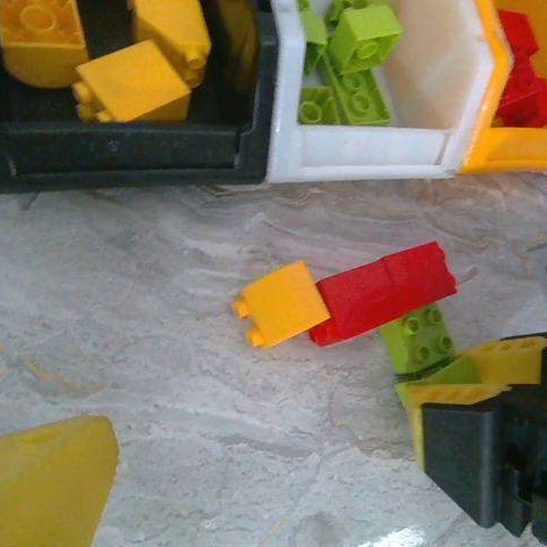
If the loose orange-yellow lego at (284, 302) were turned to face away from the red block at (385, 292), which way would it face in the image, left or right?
left
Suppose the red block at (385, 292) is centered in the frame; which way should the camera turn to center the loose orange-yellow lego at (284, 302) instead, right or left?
left
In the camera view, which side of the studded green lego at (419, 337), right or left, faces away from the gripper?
right
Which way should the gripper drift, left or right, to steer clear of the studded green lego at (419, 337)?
left
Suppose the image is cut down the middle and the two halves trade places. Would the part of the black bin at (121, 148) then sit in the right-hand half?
yes
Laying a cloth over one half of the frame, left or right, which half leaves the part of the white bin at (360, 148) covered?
right
